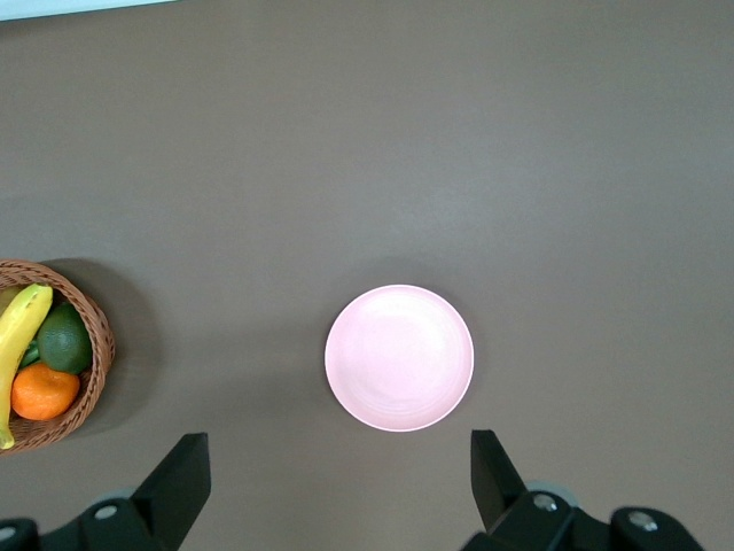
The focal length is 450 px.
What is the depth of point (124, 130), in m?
0.60
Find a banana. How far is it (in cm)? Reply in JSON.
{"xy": [21, 320], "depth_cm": 53.0}
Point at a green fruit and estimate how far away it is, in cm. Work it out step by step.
Position in the image: (64, 344)
Edge pixels: (53, 309), (72, 373)
Size in the image = sqrt((72 - 53)^2 + (373 - 309)^2) = 67 px
True size ≈ 8.4 cm
Distance = focal length * true size / size in the image = 450 * 8.4 / 67 = 56.4 cm
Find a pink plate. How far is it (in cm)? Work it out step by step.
Position in the image: (398, 344)
Edge pixels: (326, 358), (473, 358)
Size in the image = 473 - 326 = 147 px
True size ≈ 19.4 cm
Distance = focal length * true size / size in the image = 450 * 19.4 / 147 = 59.4 cm
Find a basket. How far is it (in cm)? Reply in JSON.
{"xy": [31, 435], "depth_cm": 56.8}
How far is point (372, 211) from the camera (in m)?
0.60
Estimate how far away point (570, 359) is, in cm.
60.6
